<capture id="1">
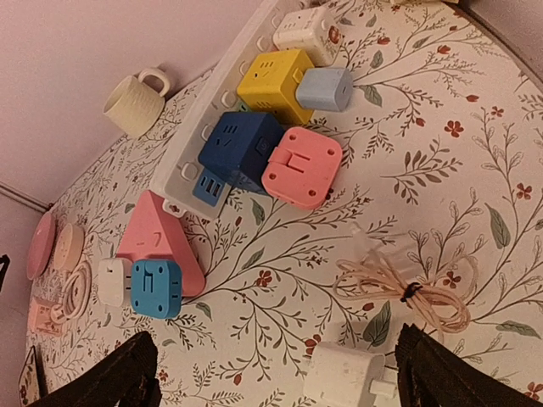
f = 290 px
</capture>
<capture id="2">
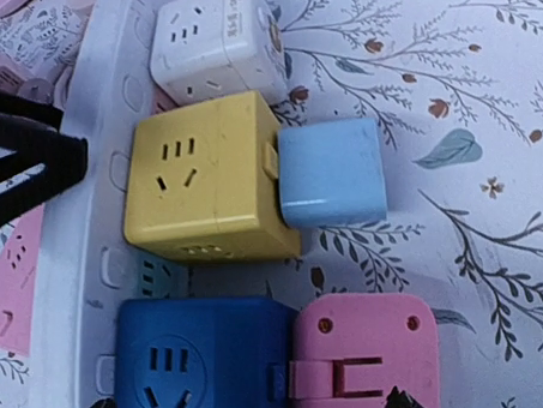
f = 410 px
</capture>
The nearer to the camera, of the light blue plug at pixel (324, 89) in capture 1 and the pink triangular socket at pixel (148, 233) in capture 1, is the light blue plug.
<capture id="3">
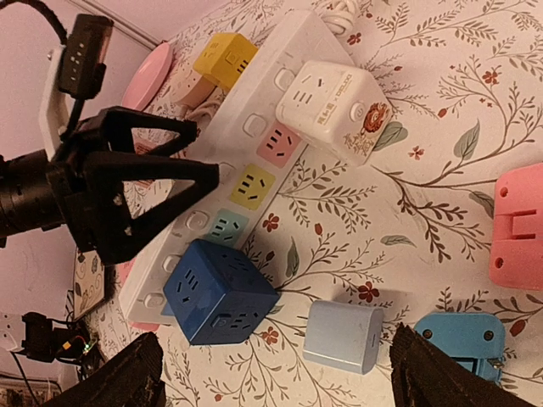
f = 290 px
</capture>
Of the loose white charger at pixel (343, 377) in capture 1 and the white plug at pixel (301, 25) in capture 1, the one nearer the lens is the loose white charger.
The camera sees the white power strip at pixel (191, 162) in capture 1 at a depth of 26.0 centimetres.
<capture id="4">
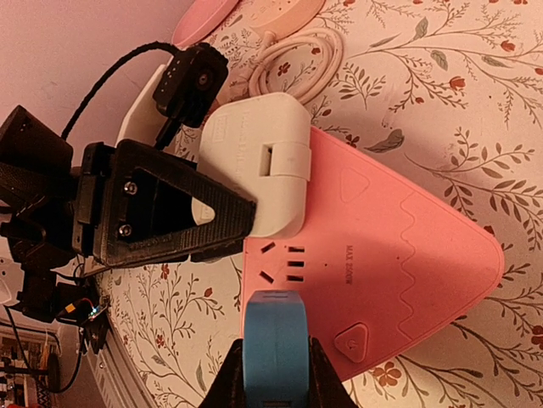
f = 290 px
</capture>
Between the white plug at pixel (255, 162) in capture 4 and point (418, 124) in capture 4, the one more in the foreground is the white plug at pixel (255, 162) in capture 4.
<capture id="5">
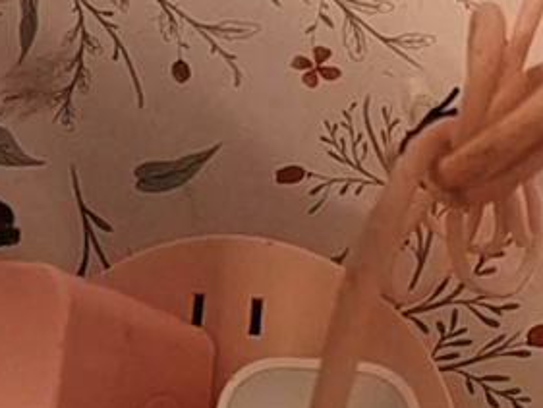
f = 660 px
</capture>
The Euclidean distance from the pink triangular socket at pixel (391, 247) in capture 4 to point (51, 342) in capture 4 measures 82.8 centimetres.
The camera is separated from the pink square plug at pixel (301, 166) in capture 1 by 23.9 centimetres.
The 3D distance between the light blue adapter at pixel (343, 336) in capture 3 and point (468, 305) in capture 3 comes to 7.8 centimetres.
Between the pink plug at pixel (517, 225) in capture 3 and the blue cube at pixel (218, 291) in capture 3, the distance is 18.3 centimetres.
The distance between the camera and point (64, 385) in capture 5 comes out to 7.6 centimetres.
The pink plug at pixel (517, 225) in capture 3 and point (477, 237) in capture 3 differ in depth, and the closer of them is the pink plug at pixel (517, 225) in capture 3.
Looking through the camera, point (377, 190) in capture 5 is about 18.2 centimetres away.
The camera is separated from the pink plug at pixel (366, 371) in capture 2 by 13.2 centimetres.
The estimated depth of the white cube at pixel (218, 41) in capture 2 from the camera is 17.9 centimetres.
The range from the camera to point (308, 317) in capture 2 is 14.3 centimetres.
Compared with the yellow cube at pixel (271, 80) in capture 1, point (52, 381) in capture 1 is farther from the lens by 13.1 centimetres.
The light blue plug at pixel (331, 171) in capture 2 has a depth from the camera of 15.9 centimetres.
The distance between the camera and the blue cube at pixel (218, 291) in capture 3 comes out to 18.1 centimetres.
